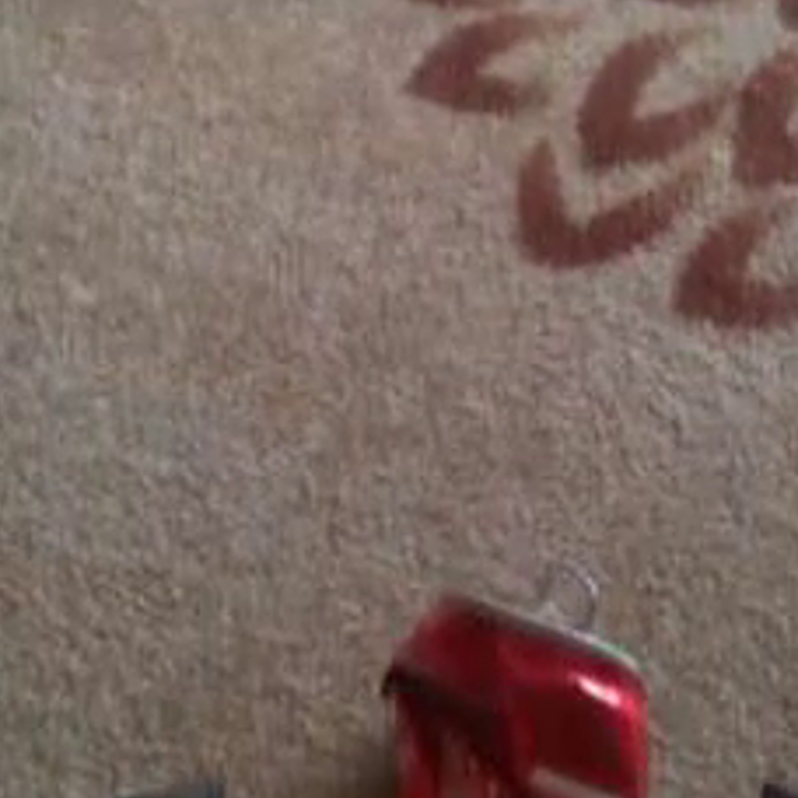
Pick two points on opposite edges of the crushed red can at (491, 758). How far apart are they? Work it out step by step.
True span ≈ 5.6 cm
Opposite edges: (397, 737), (646, 793)
Span in the image = √((646 - 397)² + (793 - 737)²) = 255 px
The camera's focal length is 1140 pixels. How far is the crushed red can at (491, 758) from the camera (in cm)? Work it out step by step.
Distance from the camera = focal length · true span / span in the image = 1140 · 5.6 / 255 = 25.0 cm
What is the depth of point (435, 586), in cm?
30.9
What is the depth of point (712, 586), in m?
0.310
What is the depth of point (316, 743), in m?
0.283
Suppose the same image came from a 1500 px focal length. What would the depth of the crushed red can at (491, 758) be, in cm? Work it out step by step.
Distance from the camera = focal length · true span / span in the image = 1500 · 5.6 / 255 = 32.9 cm
